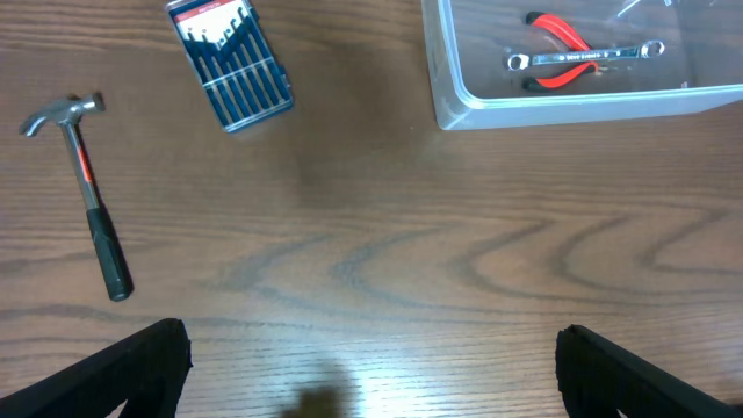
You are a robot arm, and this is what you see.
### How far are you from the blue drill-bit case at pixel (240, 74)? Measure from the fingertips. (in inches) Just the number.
12.6

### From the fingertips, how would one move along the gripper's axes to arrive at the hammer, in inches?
left by 10.8, up by 0.2, forward by 10.3

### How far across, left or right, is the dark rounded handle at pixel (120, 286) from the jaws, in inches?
left by 8.5

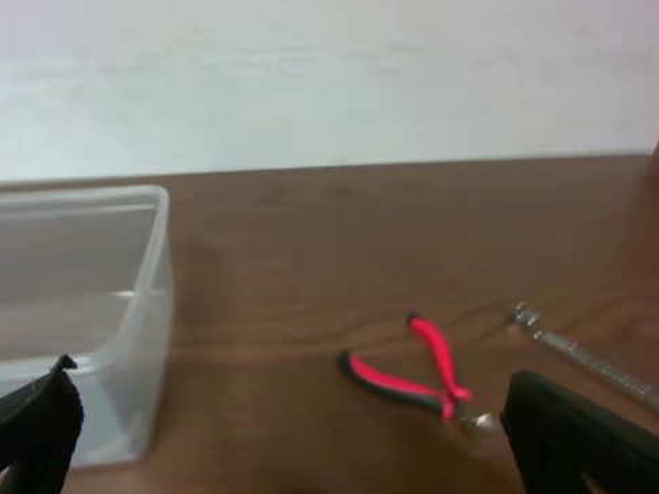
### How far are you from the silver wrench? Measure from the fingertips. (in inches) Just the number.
12.2

